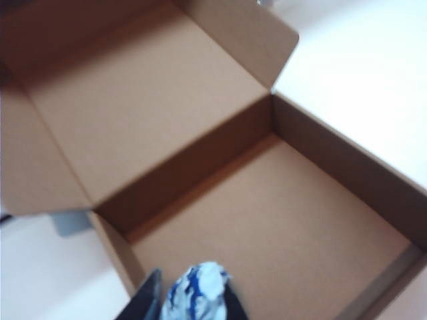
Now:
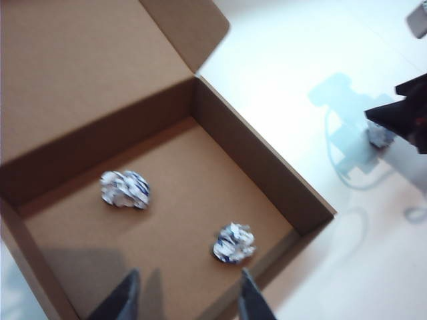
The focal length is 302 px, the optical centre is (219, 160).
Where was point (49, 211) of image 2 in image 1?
[151, 237]
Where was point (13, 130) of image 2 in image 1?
[117, 166]
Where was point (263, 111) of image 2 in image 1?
[354, 115]
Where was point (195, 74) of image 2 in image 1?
[270, 90]
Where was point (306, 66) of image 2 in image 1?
[399, 59]
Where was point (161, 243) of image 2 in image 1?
[256, 264]
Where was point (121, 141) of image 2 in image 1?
[208, 165]
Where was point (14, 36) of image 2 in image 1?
[113, 89]
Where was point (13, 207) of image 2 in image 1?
[122, 235]
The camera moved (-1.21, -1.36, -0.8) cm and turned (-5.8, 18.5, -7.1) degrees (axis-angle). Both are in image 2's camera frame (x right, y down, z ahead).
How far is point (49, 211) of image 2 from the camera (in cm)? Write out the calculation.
Same point in image 1: (151, 237)
Lens distortion: small
With the camera's turn undone = (151, 237) rotated by (5.8, -18.5, 7.1) degrees = (30, 197)
Parallax in x = 30 − 49 = -19 px
Pixels from centre = 30 − 219 = -189 px
Depth = (focal length × move right − pixels from centre × move ahead) / parallax = (302 × (-1.21) − (-189) × (-0.8)) / (-19) = (-365.42 − 151.2) / (-19) = -516.62 / (-19) = 27.2 cm
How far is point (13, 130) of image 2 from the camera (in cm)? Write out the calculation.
Same point in image 1: (117, 166)
Lens distortion: small
With the camera's turn undone = (117, 166) rotated by (5.8, -18.5, 7.1) degrees = (-9, 111)
Parallax in x = -9 − 13 = -22 px
Pixels from centre = -9 − 219 = -228 px
Depth = (focal length × move right − pixels from centre × move ahead) / parallax = (302 × (-1.21) − (-228) × (-0.8)) / (-22) = (-365.42 − 182.4) / (-22) = -547.82 / (-22) = 24.9 cm
